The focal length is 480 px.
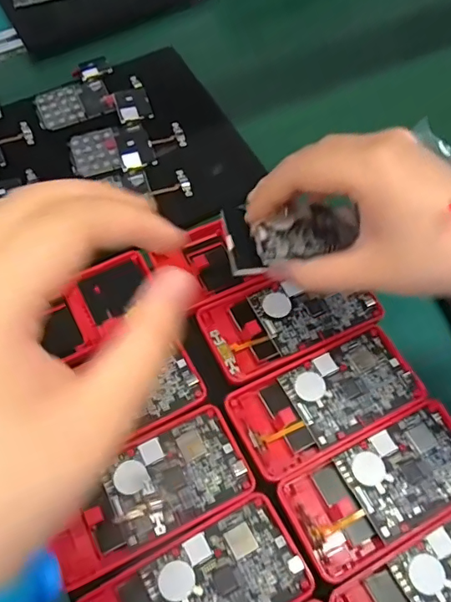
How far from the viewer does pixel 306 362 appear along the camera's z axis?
1.044ft

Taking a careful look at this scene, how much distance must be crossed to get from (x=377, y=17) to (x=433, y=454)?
83.5cm

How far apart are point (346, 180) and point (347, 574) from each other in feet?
0.673

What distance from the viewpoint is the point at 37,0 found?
668mm

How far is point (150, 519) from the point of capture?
0.271 m

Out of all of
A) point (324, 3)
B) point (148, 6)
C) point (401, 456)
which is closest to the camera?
point (401, 456)

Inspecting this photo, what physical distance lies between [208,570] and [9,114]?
520 millimetres

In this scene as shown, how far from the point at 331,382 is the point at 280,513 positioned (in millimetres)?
90

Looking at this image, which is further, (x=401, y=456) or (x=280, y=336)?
(x=280, y=336)

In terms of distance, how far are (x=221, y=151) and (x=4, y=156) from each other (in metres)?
0.228

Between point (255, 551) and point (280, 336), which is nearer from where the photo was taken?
point (255, 551)

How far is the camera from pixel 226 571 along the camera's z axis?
0.258 m

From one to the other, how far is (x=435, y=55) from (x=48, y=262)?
3.427 ft

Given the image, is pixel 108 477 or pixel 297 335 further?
pixel 297 335

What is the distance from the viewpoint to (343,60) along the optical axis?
3.045 feet

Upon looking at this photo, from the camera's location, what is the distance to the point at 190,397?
1.020ft

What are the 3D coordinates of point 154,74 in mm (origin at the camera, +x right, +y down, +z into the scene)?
(-79, -255, 579)

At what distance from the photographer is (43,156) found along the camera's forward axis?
0.530 meters

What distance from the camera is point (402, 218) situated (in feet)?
0.739

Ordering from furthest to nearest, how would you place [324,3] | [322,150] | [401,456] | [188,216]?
[324,3] → [188,216] → [401,456] → [322,150]

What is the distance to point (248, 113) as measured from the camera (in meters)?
0.980

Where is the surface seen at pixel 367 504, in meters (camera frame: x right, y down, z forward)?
(0.082, 0.118, 0.269)

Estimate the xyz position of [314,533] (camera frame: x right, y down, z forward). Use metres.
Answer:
(0.050, 0.131, 0.262)
